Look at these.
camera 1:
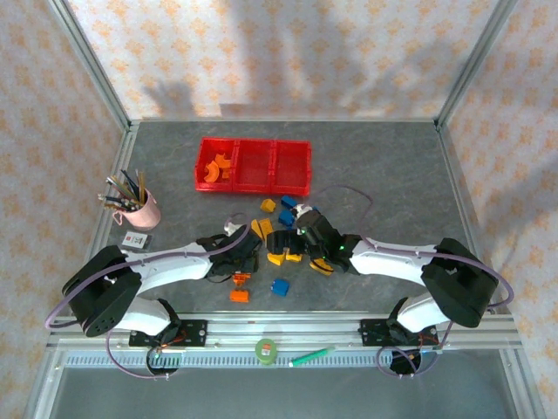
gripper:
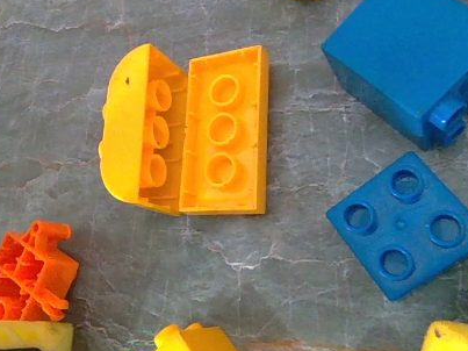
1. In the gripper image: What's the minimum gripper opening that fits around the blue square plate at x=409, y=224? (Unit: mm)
31 mm
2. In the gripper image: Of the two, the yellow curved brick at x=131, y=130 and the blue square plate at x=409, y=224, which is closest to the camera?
The blue square plate
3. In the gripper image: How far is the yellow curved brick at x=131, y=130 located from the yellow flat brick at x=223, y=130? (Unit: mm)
35 mm
